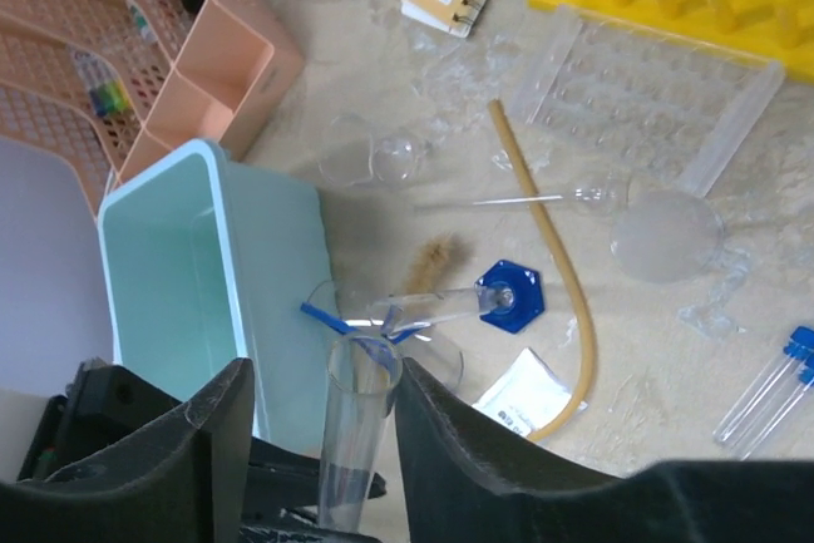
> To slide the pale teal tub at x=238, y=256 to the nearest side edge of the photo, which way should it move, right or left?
Left
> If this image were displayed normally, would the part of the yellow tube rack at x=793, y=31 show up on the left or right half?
Right
